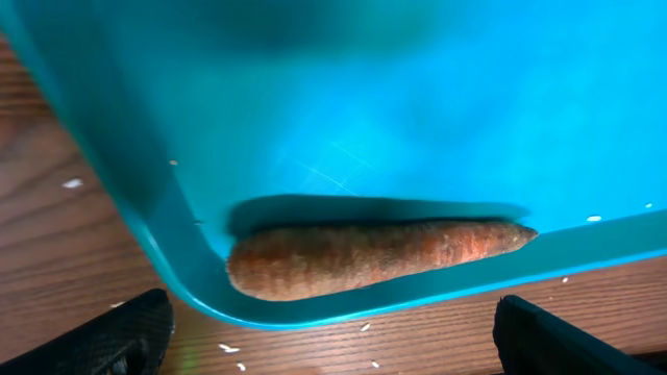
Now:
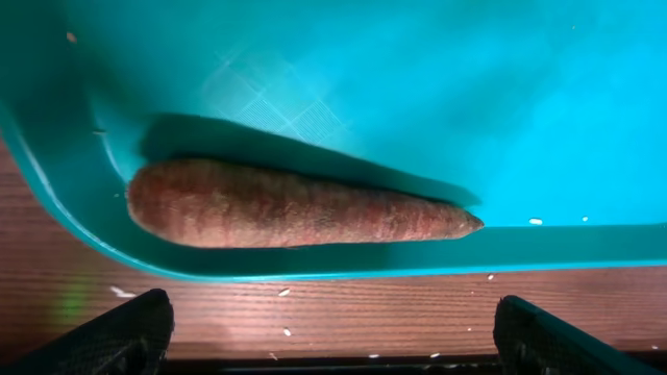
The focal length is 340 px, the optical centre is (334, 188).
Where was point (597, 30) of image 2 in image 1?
[594, 44]
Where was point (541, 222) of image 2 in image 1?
[600, 218]
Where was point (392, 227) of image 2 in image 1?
[449, 253]
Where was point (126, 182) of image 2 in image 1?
[224, 259]
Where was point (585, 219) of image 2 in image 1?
[648, 205]
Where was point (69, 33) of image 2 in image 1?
[171, 161]
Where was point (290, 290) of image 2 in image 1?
[370, 324]
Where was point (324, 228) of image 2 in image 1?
[388, 266]
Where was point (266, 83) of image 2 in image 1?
[316, 159]
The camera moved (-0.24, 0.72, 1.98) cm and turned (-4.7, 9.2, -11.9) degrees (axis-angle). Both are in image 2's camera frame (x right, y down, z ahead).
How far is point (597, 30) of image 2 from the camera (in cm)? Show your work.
Match in image 1: (594, 44)
Lens distortion: small
With the camera's turn undone = (594, 44) rotated by (4.7, -9.2, 11.9) degrees = (547, 75)
Parallax in x = 547 − 597 = -50 px
Pixels from centre = 547 − 334 = 213 px
Depth = (focal length × move right − pixels from centre × move ahead) / parallax = (340 × (-0.24) − 213 × 1.98) / (-50) = (-81.6 − 421.74) / (-50) = -503.34 / (-50) = 10.1 cm
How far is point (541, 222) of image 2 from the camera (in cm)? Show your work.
Match in image 1: (600, 218)
Lens distortion: small
With the camera's turn undone = (600, 218) rotated by (4.7, -9.2, 11.9) degrees = (512, 232)
Parallax in x = 512 − 541 = -29 px
Pixels from centre = 512 − 334 = 178 px
Depth = (focal length × move right − pixels from centre × move ahead) / parallax = (340 × (-0.24) − 178 × 1.98) / (-29) = (-81.6 − 352.44) / (-29) = -434.04 / (-29) = 15.0 cm
